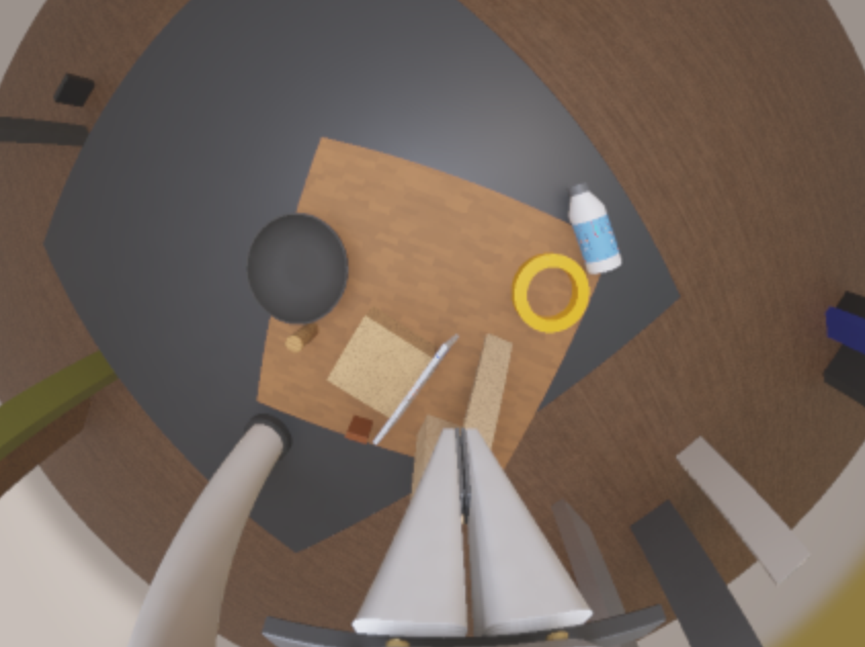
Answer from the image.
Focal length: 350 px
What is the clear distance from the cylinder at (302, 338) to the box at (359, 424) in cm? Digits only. 14.2
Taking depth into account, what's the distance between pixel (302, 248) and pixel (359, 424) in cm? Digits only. 28.0
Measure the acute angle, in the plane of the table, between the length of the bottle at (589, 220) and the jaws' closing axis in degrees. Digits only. 65
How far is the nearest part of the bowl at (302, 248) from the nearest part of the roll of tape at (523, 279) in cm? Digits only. 22.1
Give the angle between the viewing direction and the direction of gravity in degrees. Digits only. 15
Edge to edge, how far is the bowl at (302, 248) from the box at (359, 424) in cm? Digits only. 17.0
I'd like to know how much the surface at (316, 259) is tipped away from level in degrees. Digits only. 1
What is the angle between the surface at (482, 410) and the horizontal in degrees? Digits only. 48
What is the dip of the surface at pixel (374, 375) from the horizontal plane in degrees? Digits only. 0
